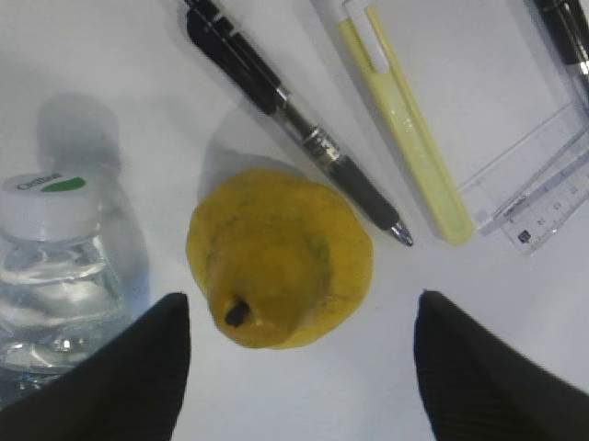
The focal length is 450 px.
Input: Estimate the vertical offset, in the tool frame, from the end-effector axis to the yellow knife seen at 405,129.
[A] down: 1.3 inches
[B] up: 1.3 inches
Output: [B] up: 1.3 inches
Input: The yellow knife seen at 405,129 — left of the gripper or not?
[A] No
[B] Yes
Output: [A] No
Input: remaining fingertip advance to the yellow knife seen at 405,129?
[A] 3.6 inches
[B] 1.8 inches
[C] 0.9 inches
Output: [A] 3.6 inches
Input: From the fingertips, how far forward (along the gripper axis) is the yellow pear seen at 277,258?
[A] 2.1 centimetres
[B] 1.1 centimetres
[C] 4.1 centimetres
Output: [A] 2.1 centimetres
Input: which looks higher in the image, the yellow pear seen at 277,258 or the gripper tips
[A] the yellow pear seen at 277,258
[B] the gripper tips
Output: [A] the yellow pear seen at 277,258
